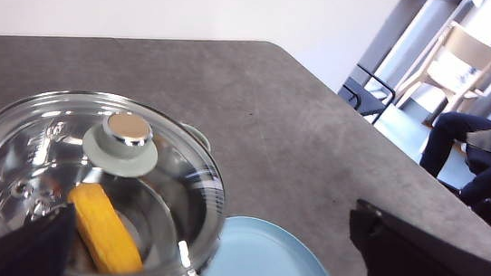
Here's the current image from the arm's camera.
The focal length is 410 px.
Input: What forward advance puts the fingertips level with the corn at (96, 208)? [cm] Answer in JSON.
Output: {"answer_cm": 22.9}
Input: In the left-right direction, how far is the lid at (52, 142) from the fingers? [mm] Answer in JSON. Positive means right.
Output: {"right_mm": -172}
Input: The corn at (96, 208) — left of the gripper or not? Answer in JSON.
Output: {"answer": true}
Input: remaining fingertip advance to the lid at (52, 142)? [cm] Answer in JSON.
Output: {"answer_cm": 29.0}
